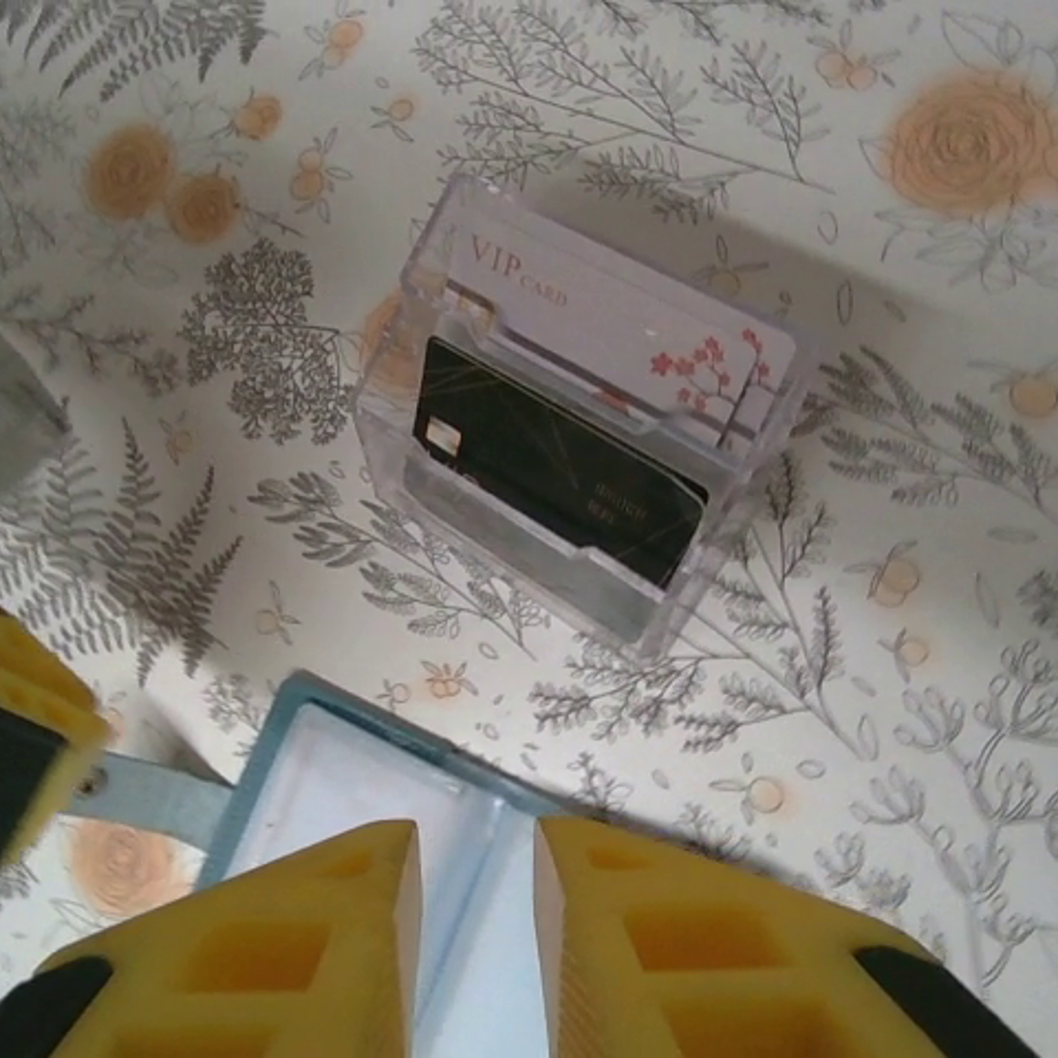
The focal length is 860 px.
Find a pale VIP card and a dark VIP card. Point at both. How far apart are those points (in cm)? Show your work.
Pale VIP card: at (600, 325), depth: about 21.1 cm
Dark VIP card: at (571, 474), depth: about 22.4 cm
Offset across the image: about 3.7 cm
Depth offset = 22.4 - 21.1 = 1.3 cm
Total distance = sqrt(offset across the image^2 + depth offset^2) = sqrt(3.7^2 + 1.3^2) = 3.9 cm
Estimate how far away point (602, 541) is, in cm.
22.8
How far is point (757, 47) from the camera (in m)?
0.270
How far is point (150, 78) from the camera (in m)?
0.339
